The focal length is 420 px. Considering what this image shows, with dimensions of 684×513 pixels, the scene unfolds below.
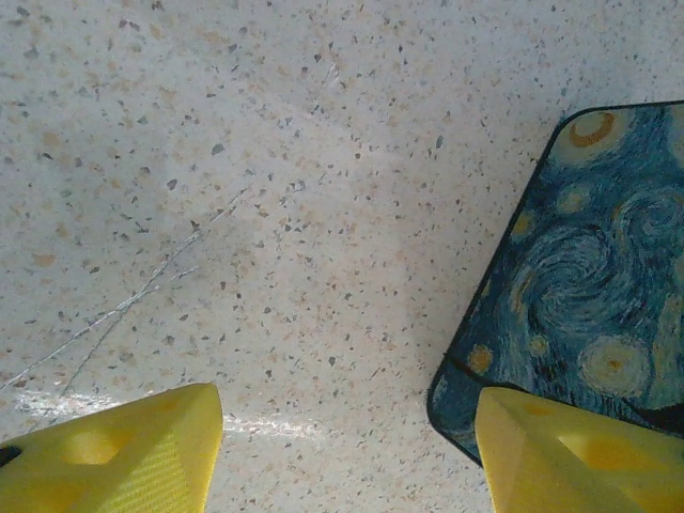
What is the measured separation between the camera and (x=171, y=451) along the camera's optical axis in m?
0.070

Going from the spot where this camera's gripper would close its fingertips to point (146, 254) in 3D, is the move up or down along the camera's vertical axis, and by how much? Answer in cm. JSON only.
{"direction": "up", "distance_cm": 3.5}

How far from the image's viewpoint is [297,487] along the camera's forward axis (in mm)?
183

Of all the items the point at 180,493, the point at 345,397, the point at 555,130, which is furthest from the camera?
the point at 555,130

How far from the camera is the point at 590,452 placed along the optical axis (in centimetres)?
7.0

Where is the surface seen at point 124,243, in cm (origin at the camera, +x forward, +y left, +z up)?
(13.2, 6.9, 0.4)

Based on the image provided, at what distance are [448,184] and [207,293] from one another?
114 mm

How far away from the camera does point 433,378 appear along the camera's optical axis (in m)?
0.208

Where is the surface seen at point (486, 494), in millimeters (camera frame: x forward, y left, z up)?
(250, -88, -144)

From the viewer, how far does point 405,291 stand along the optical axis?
0.189 metres

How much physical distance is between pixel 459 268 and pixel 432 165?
5.3 cm

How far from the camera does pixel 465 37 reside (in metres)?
0.177

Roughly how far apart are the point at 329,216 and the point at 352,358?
0.210 feet

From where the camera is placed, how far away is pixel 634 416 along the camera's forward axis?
0.136 m

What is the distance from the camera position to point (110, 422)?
72 mm

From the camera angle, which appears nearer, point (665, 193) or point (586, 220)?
point (665, 193)

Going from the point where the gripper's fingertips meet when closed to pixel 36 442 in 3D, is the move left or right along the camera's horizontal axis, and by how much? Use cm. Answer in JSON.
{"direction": "left", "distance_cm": 5.0}

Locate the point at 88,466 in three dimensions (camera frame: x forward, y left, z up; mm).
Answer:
(60, 37, -31)

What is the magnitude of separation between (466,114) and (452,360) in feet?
0.381

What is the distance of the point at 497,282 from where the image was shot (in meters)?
0.202

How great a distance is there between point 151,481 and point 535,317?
6.32 inches

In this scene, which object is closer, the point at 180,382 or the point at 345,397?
the point at 180,382

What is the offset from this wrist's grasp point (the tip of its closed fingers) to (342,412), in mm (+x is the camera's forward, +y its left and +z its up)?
(93, 1, -36)

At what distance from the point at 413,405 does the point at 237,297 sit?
108 mm

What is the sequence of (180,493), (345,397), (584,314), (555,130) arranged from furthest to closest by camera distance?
(555,130)
(345,397)
(584,314)
(180,493)

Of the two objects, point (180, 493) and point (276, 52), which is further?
point (276, 52)

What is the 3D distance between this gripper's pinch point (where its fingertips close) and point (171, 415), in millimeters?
37
